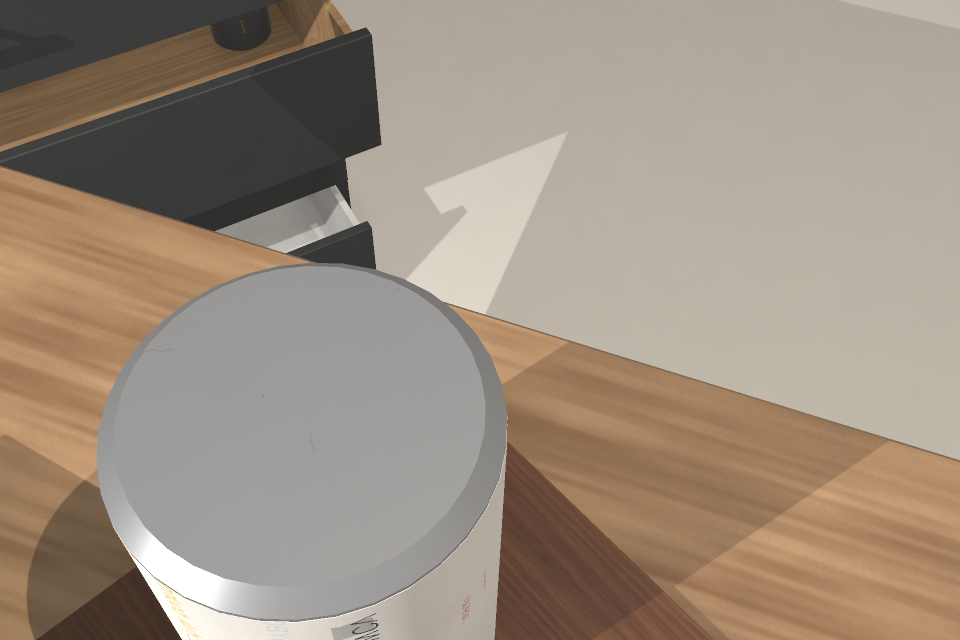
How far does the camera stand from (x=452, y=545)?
18.6 cm

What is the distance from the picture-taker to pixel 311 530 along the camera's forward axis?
0.603 feet

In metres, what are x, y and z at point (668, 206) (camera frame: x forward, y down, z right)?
(1.486, -0.153, 0.254)

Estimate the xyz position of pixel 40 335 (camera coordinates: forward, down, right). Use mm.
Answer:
(341, 5, -136)

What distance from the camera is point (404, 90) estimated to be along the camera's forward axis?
5.284ft

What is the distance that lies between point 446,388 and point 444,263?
122.9 centimetres

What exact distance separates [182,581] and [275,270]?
0.064 m

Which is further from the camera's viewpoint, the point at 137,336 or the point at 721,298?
the point at 721,298

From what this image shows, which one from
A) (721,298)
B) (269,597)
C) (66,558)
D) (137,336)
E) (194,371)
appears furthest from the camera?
(721,298)

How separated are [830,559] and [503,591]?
0.090 m

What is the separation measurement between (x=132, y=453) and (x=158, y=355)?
0.020 meters

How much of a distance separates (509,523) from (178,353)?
0.424 ft

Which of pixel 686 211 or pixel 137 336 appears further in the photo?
pixel 686 211

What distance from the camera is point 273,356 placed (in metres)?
0.204

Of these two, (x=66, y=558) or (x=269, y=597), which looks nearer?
(x=269, y=597)

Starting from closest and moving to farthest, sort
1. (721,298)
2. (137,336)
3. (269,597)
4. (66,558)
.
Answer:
(269,597) < (66,558) < (137,336) < (721,298)

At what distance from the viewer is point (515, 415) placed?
0.327m

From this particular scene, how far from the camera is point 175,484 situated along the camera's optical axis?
0.188m

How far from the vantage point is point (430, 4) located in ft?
5.654

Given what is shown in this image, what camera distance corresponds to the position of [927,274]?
1.423 meters

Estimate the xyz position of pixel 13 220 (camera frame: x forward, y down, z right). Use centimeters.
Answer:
(36.8, -3.3, -15.6)

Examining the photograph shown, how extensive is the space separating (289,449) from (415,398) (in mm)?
24

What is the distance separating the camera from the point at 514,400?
33.0cm
